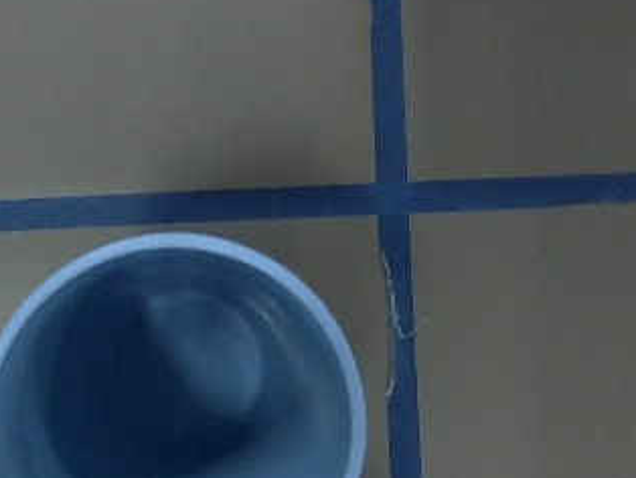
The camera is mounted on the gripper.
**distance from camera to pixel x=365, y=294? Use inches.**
11.4

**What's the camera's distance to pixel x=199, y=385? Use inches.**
11.1

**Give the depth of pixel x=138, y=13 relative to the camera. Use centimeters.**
28.2

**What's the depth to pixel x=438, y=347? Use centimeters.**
29.2

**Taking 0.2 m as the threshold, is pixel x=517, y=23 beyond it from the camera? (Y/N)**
Y

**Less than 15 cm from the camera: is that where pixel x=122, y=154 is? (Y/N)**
N

